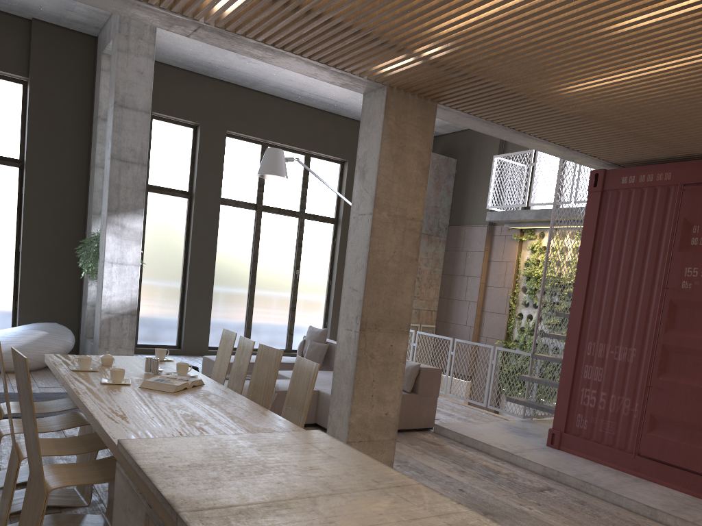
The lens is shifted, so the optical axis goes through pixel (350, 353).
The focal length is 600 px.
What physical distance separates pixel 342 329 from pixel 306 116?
8287mm

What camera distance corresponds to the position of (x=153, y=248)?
11.0 meters

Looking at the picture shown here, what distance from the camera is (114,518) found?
2.61m

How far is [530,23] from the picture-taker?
134 inches

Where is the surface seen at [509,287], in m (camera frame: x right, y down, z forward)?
(3.02, -1.27, 11.50)

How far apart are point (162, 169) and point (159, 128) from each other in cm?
71

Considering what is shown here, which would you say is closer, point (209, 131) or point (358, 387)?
point (358, 387)

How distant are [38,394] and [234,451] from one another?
5.41 metres

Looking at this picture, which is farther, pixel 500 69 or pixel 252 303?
pixel 252 303

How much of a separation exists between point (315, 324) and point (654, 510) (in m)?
8.93

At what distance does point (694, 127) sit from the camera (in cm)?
488

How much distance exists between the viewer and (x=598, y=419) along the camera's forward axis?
21.0ft

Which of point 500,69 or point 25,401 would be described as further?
point 500,69

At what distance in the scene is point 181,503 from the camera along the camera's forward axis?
1.97m

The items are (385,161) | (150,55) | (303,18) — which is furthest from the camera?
(150,55)

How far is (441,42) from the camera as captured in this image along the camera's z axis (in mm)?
3790

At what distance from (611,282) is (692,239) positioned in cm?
89

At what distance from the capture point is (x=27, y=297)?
9.57 metres

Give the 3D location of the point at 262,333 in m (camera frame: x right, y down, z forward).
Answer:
(-1.84, -0.41, 12.47)

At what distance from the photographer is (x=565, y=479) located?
5805mm

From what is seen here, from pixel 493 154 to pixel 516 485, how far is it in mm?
8136

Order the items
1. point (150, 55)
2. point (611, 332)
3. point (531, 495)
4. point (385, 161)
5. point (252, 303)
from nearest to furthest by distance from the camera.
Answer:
point (385, 161) < point (531, 495) < point (611, 332) < point (150, 55) < point (252, 303)

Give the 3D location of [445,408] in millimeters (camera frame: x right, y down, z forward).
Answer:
(1428, 828, 9039)
